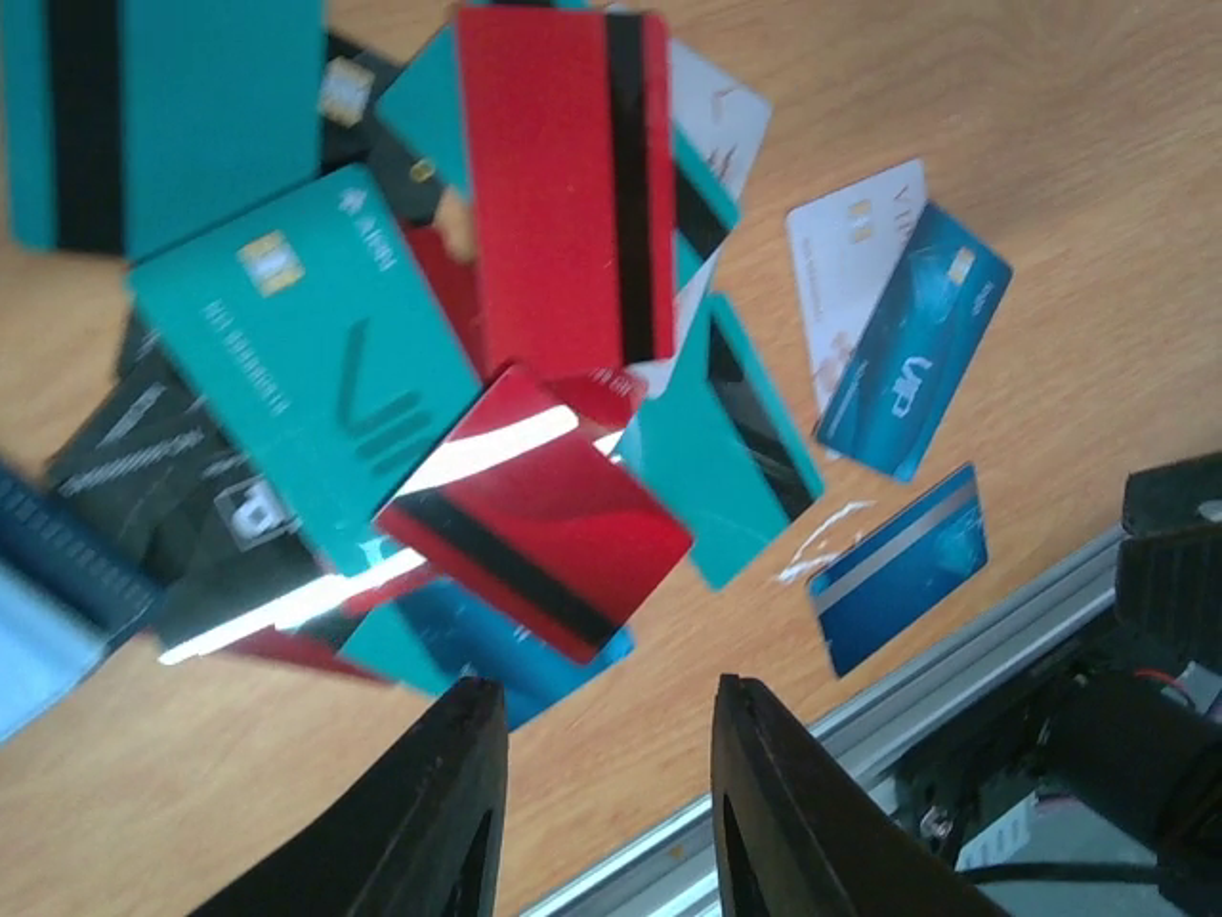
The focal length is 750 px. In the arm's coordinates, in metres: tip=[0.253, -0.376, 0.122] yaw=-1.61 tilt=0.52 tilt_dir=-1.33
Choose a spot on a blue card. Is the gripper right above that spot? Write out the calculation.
Blue card: pixel (948, 285)
Going straight down, the gripper lands at: (407, 470)
Error right in the image ≈ 0.186 m
Error up in the image ≈ 0.037 m
Image right, in the arm's axes = (cos(yaw), sin(yaw)) = (cos(-1.61), sin(-1.61)) = (-0.039, -0.999)
Image up, in the arm's axes = (-sin(yaw), cos(yaw)) = (0.999, -0.039)
Move = error right × image right + error up × image up = 0.186 × (-0.039, -0.999) + 0.037 × (0.999, -0.039) = (0.030, -0.187) m
Target = tip + move = (0.253, -0.376) + (0.030, -0.187) = (0.283, -0.563) m
Distance to move = √(0.030² + (-0.187)²) = 0.189 m
Lined up (within 0.02 m)? 0.189 ≥ 0.02, so no
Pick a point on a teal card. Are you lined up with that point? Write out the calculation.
Teal card: pixel (715, 444)
Going straight down, the gripper lands at: (407, 470)
Error right in the image ≈ 0.093 m
Error up in the image ≈ -0.006 m (measured parallel to the ground, though from here the point appears above the landing spot)
Image right, in the arm's axes = (cos(yaw), sin(yaw)) = (cos(-1.61), sin(-1.61)) = (-0.039, -0.999)
Image up, in the arm's axes = (-sin(yaw), cos(yaw)) = (0.999, -0.039)
Move = error right × image right + error up × image up = 0.093 × (-0.039, -0.999) + (-0.006) × (0.999, -0.039) = (-0.010, -0.093) m
Target = tip + move = (0.253, -0.376) + (-0.010, -0.093) = (0.243, -0.469) m
Distance to move = √((-0.010)² + (-0.093)²) = 0.094 m
Lined up (within 0.02 m)? 0.094 ≥ 0.02, so no
